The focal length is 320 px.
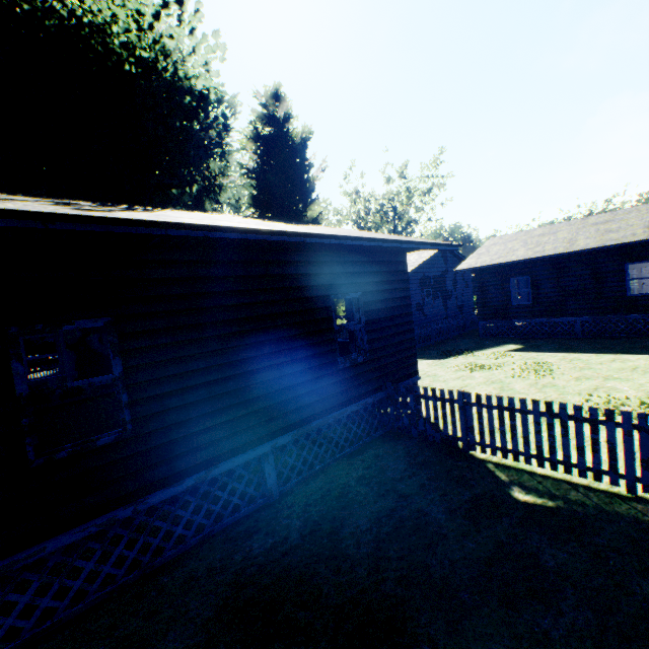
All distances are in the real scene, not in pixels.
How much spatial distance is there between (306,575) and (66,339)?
12.2 m

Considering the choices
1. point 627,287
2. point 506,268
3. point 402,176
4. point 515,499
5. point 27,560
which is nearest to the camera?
point 27,560

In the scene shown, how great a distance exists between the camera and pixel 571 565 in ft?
12.5

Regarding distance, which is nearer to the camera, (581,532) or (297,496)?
(581,532)

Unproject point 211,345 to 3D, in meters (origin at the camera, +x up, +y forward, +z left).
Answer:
(-0.33, 5.14, 1.79)

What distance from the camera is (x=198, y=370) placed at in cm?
499

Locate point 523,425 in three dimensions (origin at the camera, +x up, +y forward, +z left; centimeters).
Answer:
(-181, 582, -357)

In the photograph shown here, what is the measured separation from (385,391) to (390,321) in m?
1.79

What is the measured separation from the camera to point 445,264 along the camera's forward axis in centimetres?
2517

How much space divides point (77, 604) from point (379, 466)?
490cm

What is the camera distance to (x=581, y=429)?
5.20 m

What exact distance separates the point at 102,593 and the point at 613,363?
50.4 ft

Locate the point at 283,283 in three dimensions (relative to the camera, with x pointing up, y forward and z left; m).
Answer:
(0.78, 6.13, 0.78)

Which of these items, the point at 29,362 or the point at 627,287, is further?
the point at 29,362

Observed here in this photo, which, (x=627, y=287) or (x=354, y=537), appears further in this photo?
(x=627, y=287)

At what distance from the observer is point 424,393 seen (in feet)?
23.7

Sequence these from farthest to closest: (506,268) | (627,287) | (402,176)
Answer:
(402,176) > (506,268) > (627,287)

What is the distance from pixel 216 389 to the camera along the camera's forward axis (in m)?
5.17

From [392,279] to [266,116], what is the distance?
47.5 ft

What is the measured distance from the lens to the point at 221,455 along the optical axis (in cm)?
519

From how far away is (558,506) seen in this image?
4801 mm

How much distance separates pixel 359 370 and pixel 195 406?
3785mm

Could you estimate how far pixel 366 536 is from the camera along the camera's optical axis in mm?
4656
